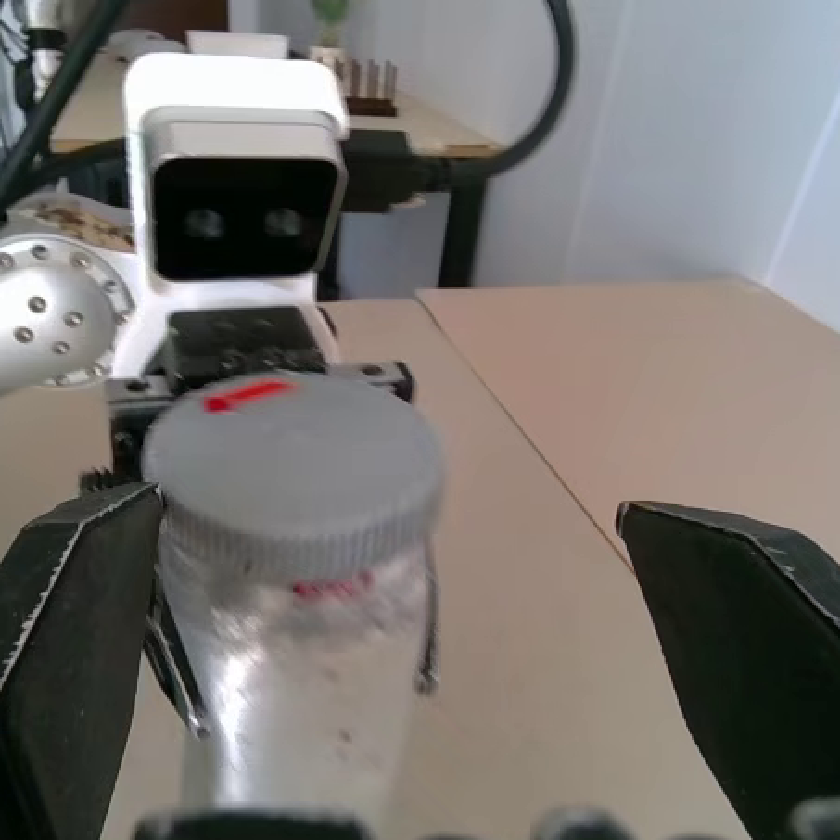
[request] 3 cm wide hole, the grey lid pass or not
[reply] No.
